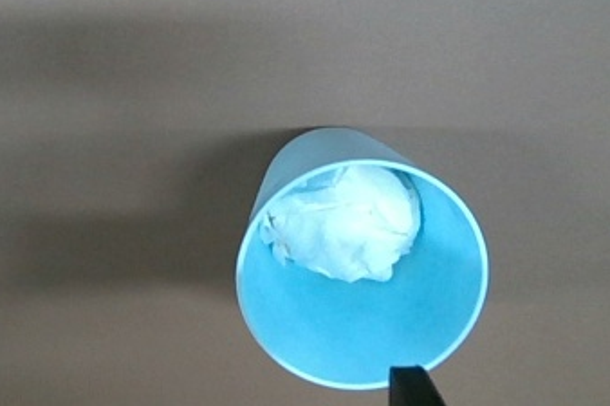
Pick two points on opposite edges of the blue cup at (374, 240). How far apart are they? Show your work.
Physical size ≈ 8.1 cm
Endpoints: (305, 378), (412, 165)
Apparent size = √((412 − 305)² + (378 − 165)²) = 238 px
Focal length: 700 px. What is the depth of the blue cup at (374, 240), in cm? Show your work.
Depth = focal length × physical size / apparent size = 700 × 8.1 / 238 = 23.8 cm
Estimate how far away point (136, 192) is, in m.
0.291
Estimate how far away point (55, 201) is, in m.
0.293
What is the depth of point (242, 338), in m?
0.307
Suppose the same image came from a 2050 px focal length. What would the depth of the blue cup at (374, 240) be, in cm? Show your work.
Depth = focal length × physical size / apparent size = 2050 × 8.1 / 238 = 69.8 cm
